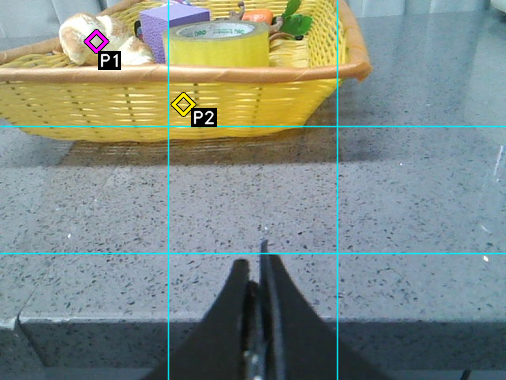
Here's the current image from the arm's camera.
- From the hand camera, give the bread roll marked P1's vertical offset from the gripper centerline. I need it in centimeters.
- 6.3 cm up
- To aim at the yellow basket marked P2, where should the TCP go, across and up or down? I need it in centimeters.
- 5.0 cm left, 2.7 cm up
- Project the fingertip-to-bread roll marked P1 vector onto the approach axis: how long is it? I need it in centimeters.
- 31.5 cm
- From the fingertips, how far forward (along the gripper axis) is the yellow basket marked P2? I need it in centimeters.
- 16.5 cm
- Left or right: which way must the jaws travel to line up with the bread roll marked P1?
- Left
